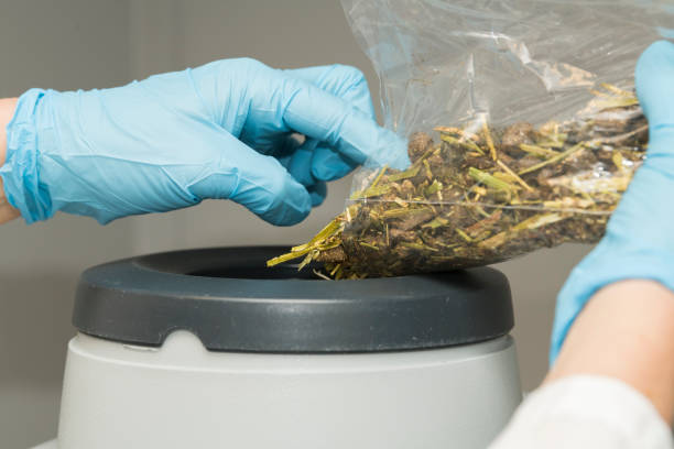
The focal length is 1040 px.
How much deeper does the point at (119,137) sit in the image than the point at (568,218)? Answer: About 15.8 cm
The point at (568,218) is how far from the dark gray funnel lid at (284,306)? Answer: About 14.8 cm
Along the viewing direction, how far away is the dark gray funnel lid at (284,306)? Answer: About 53.2 cm
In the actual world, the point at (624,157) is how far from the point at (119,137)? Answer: About 32.0 cm
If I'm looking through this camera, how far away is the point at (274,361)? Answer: About 53.3 cm
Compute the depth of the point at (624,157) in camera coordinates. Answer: About 49.5 cm
